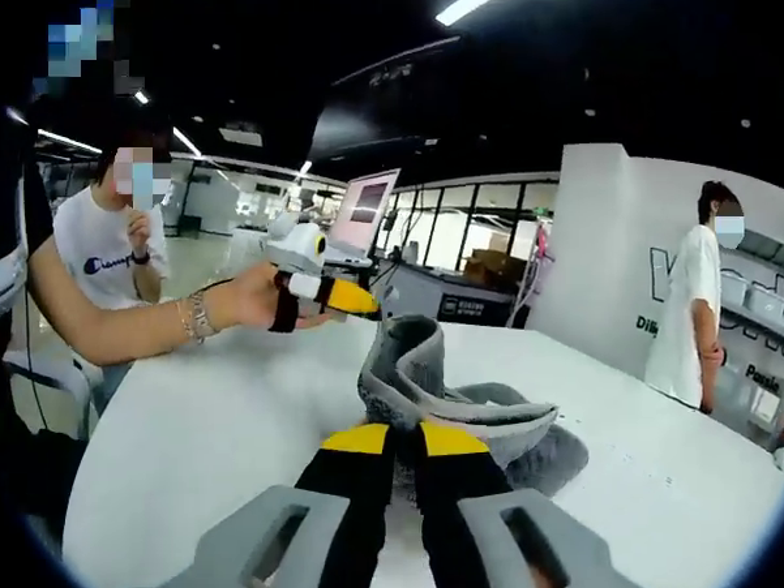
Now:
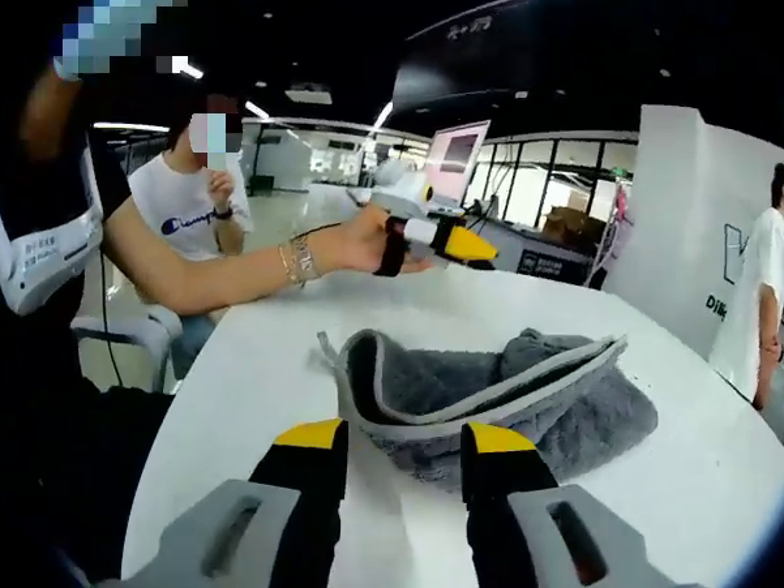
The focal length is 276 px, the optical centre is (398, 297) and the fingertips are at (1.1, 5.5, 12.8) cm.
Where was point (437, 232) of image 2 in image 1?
[320, 287]
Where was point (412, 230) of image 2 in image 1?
[297, 284]
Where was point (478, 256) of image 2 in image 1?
[366, 308]
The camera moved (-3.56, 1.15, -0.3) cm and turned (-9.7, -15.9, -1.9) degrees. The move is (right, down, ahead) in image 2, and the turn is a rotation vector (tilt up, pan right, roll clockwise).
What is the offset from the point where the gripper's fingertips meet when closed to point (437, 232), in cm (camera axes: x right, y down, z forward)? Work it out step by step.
Match in image 1: (320, 287)
Lens distortion: too large to triangulate
Estimated depth ≈ 27.1 cm
Right of the camera ≈ 4.0 cm
Down from the camera ≈ -6.6 cm
Offset = (right, down, depth) − fingertips = (4.0, -6.6, 27.1) − (1.1, 5.5, 12.8) = (2.9, -12.1, 14.3) cm
Between the fingers? no
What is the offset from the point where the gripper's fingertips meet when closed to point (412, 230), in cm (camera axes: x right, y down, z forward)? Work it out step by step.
Match in image 1: (297, 284)
Lens distortion: too large to triangulate
Estimated depth ≈ 28.1 cm
Right of the camera ≈ 1.5 cm
Down from the camera ≈ -7.1 cm
Offset = (right, down, depth) − fingertips = (1.5, -7.1, 28.1) − (1.1, 5.5, 12.8) = (0.4, -12.6, 15.3) cm
Between the fingers? no
